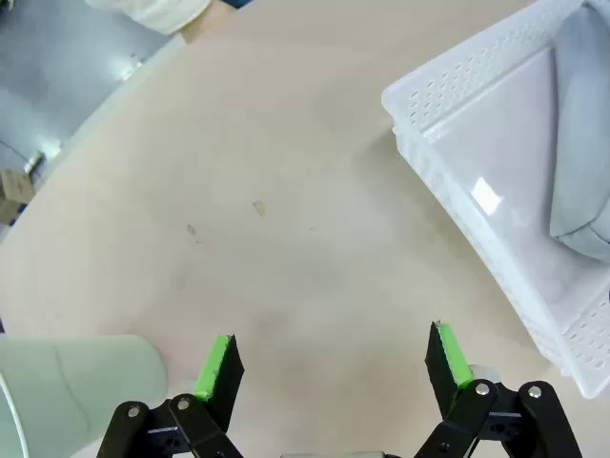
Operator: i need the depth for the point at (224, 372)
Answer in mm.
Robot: Looks like 121 mm.
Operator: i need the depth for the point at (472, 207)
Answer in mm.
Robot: Looks like 175 mm.
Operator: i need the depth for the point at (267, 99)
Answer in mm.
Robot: Looks like 268 mm.
